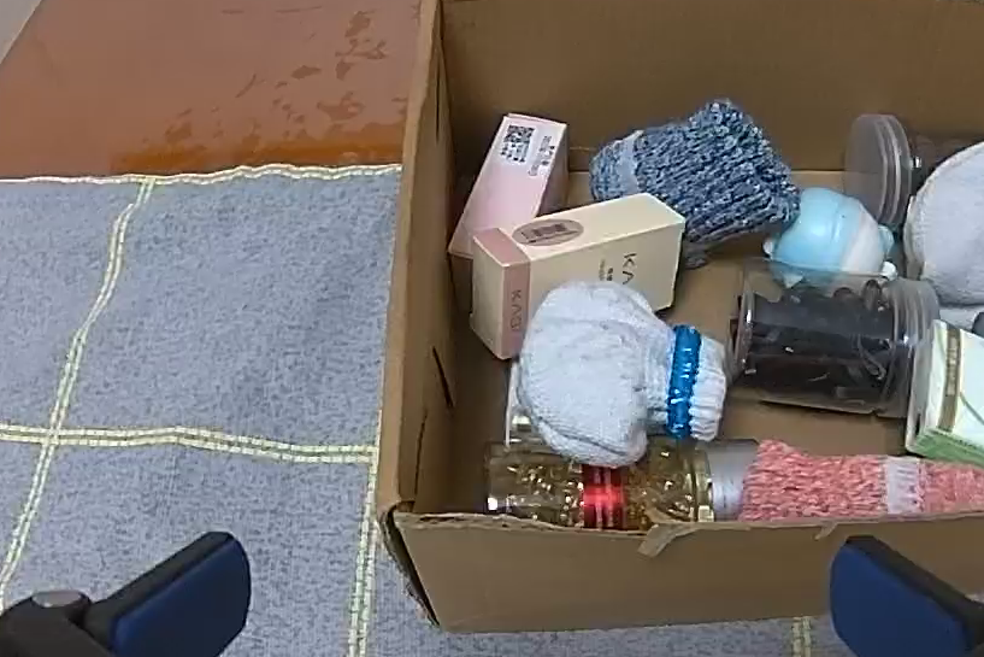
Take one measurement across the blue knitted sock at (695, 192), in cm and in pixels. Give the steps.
Physical span ≈ 5.1 cm
Edge pixels: (665, 124), (717, 242)
Span in the image = √((717 - 665)² + (242 - 124)²) = 129 px
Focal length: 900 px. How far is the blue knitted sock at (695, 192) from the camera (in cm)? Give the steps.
Depth = focal length × physical span / span in the image = 900 × 5.1 / 129 = 35.6 cm
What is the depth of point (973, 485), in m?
0.248
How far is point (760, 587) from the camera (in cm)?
25.4
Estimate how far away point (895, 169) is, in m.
0.353
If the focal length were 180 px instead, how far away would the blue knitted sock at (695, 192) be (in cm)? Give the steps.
Depth = focal length × physical span / span in the image = 180 × 5.1 / 129 = 7.1 cm
